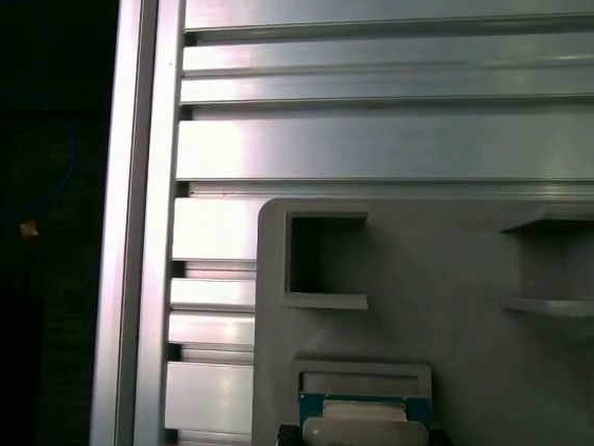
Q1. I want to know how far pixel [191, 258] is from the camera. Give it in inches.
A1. Roughly 8.0 in.

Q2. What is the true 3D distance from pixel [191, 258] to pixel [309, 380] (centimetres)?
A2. Roughly 8.1 cm.

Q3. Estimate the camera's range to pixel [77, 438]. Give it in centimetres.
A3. Roughly 96.8 cm.

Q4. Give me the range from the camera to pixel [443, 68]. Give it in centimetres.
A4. Roughly 20.7 cm.

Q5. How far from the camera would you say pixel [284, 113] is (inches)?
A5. Roughly 8.3 in.

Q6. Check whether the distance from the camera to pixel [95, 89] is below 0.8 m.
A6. No.

